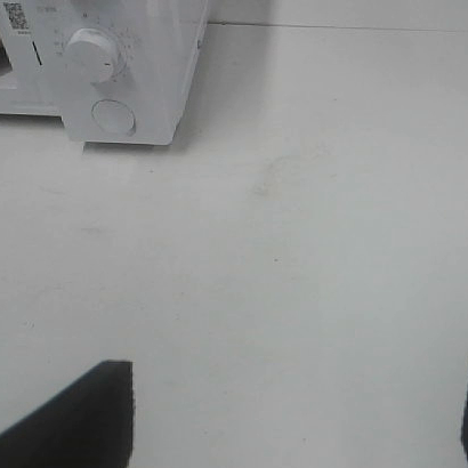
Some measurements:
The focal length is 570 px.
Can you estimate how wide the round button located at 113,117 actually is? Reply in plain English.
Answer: Roughly 3.5 centimeters.
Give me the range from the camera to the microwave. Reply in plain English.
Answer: About 43.2 centimeters.
